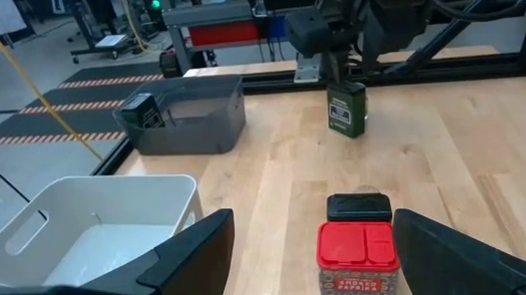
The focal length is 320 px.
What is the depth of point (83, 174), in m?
2.12
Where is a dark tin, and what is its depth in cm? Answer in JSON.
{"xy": [357, 205], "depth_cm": 29.2}
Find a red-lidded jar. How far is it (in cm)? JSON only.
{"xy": [357, 268], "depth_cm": 24.7}
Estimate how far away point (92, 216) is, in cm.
42.0
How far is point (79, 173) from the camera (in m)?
2.12
